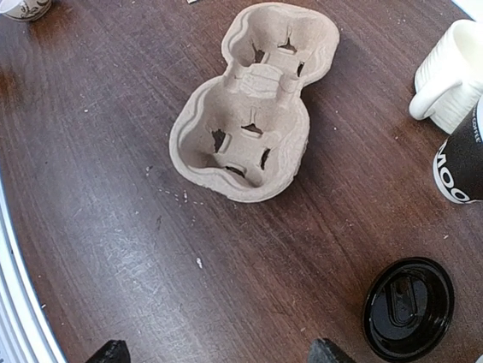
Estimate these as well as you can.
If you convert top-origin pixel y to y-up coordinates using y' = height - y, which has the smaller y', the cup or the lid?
The lid
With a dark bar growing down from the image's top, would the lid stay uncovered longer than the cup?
Yes
